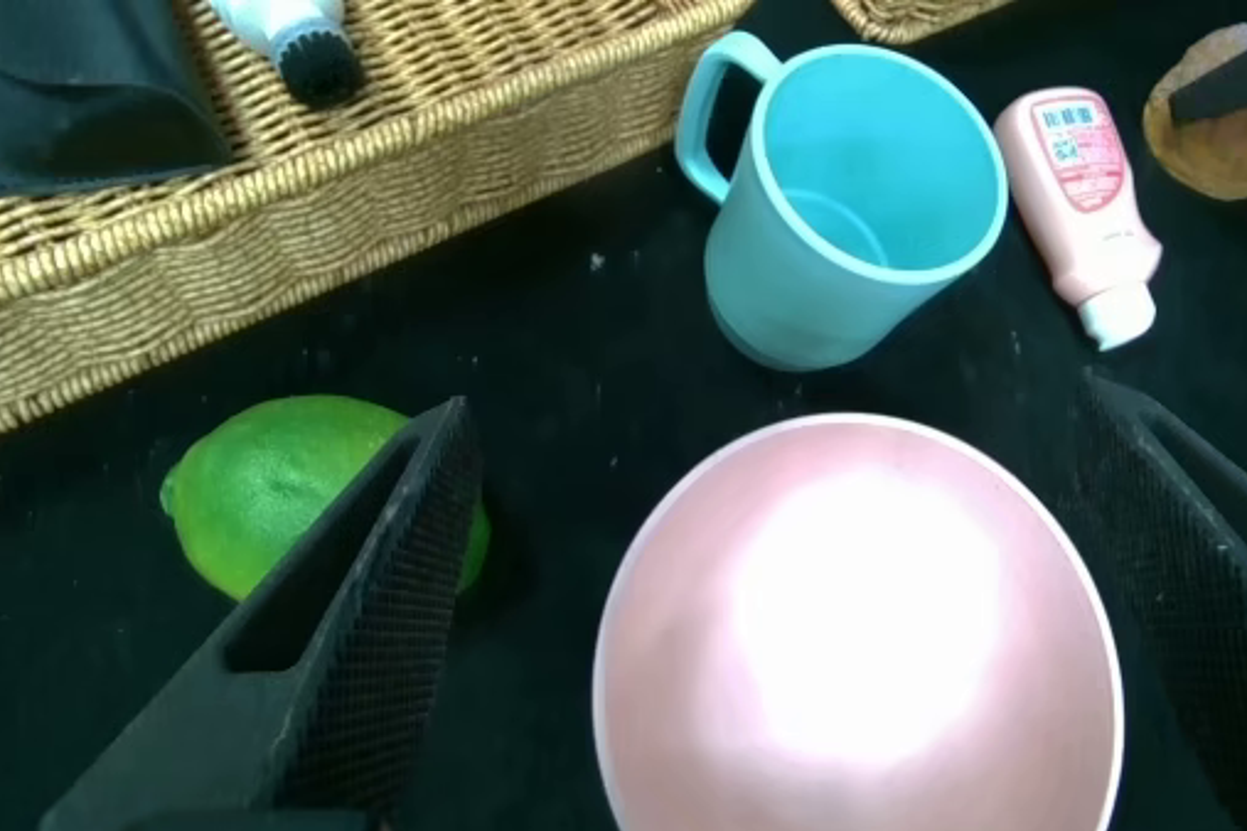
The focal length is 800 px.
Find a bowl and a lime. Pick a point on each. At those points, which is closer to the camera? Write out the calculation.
Bowl: pixel (859, 652), depth ≈ 27.4 cm
Lime: pixel (306, 492), depth ≈ 20.2 cm
Comparison: 20.2 < 27.4
Answer: lime
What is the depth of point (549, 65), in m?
0.24
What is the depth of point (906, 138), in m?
0.26
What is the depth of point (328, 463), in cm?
20.6
